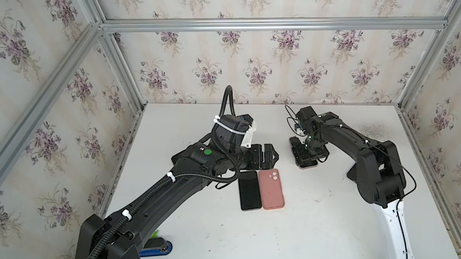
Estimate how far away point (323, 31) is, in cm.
106.2
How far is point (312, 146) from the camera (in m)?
0.90
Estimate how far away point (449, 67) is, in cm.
101.0
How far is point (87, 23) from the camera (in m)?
0.92
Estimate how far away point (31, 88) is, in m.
0.71
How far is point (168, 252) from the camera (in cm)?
82.8
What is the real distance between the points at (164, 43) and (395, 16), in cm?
87.1
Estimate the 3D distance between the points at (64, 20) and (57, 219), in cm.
57.2
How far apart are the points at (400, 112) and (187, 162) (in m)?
1.06
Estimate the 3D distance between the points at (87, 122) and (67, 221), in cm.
31.3
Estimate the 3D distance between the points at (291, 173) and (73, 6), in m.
0.88
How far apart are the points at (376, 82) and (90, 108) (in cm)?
111.9
